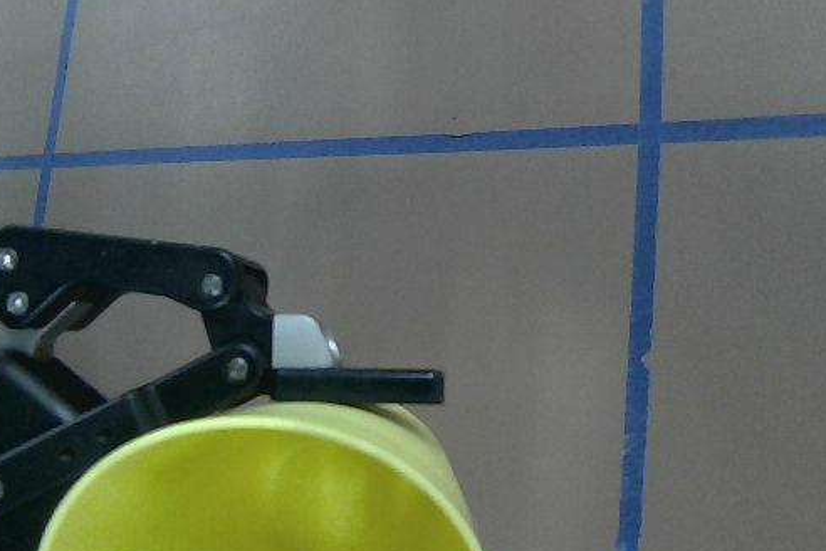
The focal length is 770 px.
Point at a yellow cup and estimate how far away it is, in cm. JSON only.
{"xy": [242, 533], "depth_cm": 18.9}
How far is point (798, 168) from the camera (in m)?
0.331
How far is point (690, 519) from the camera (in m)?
0.326
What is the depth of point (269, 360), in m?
0.169
